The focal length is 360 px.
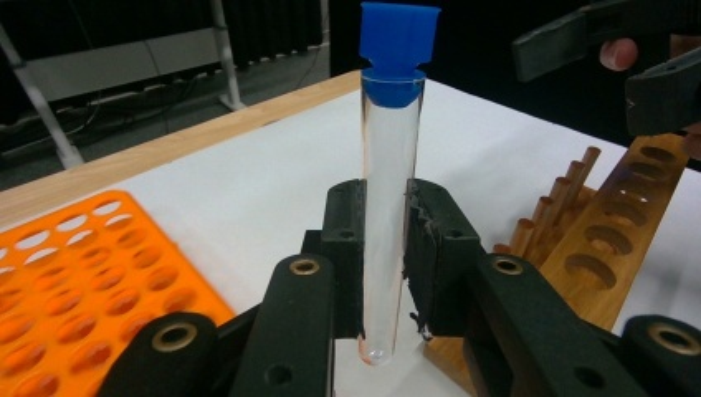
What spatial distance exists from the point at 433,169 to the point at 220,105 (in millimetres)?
1765

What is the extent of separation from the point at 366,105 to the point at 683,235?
383 mm

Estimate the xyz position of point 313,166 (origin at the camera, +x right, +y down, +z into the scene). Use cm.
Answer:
(-4.0, -3.5, 38.6)

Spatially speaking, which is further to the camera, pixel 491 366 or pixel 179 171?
pixel 179 171

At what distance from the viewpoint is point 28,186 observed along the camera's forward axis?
0.377 meters

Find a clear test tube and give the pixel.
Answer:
(391, 166)

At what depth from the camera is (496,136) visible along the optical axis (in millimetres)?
444

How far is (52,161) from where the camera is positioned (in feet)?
4.891

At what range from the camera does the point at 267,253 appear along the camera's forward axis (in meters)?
0.288

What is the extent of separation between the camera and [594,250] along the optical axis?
7.14 inches

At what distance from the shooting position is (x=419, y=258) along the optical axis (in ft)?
0.278

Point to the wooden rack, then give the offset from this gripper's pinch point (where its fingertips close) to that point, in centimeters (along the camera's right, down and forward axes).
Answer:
(629, 224), offset (15.2, 0.7, 9.3)

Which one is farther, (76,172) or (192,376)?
(76,172)

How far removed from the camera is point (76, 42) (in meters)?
1.573

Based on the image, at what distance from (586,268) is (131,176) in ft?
1.400

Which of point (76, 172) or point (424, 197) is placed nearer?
point (424, 197)

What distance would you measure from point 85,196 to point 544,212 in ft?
1.365

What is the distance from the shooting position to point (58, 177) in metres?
0.390

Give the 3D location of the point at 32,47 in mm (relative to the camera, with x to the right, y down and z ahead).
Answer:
(-1311, -626, 1469)
